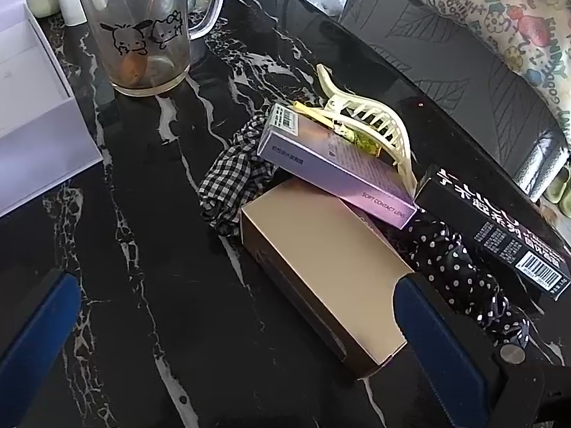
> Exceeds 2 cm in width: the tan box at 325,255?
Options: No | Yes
Yes
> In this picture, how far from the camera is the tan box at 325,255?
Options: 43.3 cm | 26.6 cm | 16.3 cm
16.3 cm
